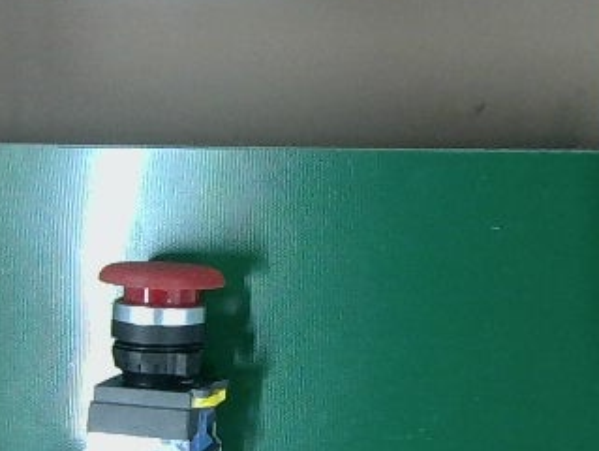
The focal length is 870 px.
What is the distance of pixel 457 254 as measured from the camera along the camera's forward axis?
0.286 m

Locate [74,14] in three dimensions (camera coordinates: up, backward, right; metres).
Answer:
(0.090, -0.393, -0.095)

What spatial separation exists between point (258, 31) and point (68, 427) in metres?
0.176

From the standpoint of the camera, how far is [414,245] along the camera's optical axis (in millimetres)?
289

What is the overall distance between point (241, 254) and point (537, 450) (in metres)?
0.119

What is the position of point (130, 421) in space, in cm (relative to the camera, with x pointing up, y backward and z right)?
(-6.2, -28.2, -5.3)

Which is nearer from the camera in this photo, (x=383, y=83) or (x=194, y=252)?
(x=194, y=252)

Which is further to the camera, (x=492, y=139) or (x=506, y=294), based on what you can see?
(x=492, y=139)

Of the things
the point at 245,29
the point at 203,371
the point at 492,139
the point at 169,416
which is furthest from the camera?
the point at 245,29

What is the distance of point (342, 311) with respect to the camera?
0.963 ft

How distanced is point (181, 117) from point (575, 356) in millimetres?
195

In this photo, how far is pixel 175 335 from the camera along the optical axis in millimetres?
287

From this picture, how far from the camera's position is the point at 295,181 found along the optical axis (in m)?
0.299

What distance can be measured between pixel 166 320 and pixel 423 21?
0.166 m

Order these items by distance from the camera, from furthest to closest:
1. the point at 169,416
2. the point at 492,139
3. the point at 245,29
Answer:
the point at 245,29, the point at 492,139, the point at 169,416

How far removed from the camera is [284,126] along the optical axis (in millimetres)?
372

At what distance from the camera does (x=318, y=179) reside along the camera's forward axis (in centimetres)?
29.7

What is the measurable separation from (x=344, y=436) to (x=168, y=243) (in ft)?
0.294

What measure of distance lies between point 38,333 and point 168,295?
0.188 feet

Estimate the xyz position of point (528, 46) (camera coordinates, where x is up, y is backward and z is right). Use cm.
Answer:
(7.3, -35.2, 9.3)

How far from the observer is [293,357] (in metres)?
0.296

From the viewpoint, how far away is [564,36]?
0.349 m

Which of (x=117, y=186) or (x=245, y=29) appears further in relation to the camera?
(x=245, y=29)
